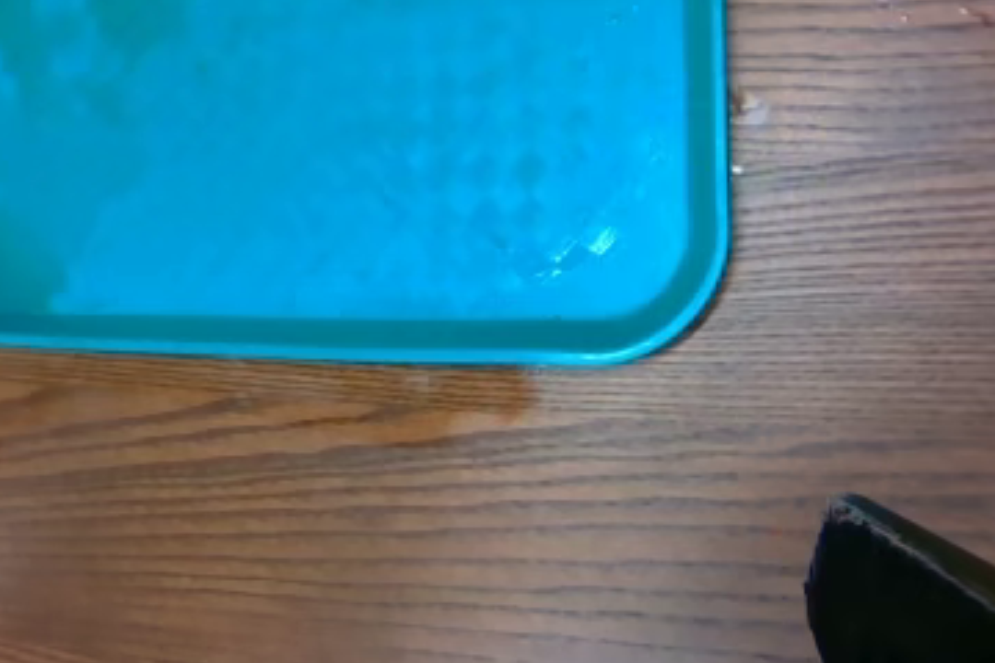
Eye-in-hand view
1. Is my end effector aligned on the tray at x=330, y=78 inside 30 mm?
No
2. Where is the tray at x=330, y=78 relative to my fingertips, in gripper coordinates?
Left 22 mm, then down 36 mm, then forward 300 mm
